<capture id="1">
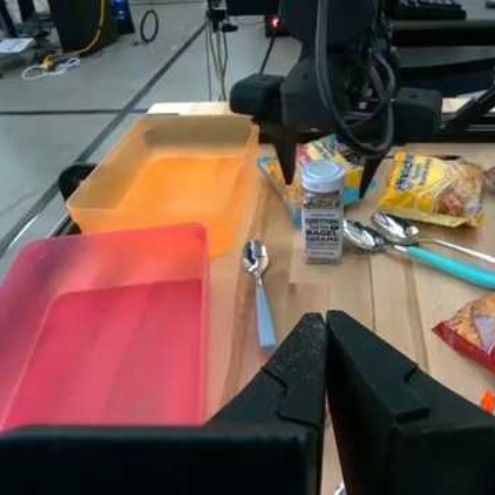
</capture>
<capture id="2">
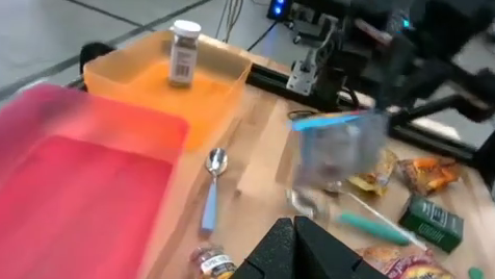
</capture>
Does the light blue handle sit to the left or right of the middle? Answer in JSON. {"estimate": "right"}
